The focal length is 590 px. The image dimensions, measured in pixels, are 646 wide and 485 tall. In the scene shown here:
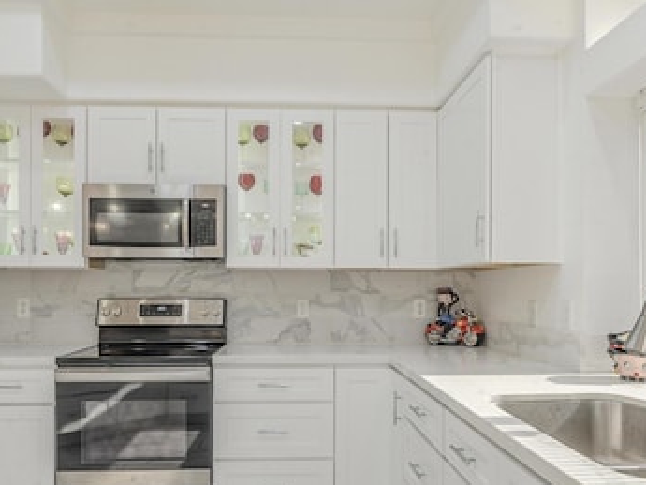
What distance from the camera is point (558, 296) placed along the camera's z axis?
2.48 metres

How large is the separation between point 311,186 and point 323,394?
108 centimetres

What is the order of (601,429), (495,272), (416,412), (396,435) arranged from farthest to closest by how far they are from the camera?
(495,272), (396,435), (416,412), (601,429)

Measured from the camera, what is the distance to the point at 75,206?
3.03m

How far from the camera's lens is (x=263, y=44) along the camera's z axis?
3.09 m

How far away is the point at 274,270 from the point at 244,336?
0.41 meters

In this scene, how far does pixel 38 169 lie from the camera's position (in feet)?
9.85

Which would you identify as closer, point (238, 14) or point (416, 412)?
point (416, 412)

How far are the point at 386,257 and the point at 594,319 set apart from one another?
1112 mm

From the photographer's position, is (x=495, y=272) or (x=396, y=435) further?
(x=495, y=272)

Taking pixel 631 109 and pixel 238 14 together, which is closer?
pixel 631 109

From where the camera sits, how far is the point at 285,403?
274 centimetres

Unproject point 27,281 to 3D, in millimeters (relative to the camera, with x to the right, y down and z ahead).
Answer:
(-1653, 225, 3252)

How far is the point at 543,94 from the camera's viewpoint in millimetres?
2502

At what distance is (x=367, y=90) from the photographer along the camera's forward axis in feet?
10.2

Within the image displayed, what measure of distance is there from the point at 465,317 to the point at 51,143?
238 centimetres

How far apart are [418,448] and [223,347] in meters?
1.30

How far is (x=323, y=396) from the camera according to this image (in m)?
2.76

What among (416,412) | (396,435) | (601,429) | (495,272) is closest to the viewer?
(601,429)

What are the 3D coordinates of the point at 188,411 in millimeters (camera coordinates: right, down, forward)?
(-619, 776, 2635)

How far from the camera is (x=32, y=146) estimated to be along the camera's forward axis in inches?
119

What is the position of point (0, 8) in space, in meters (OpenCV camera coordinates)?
(-1.46, -1.05, 2.74)

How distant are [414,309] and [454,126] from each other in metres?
1.07
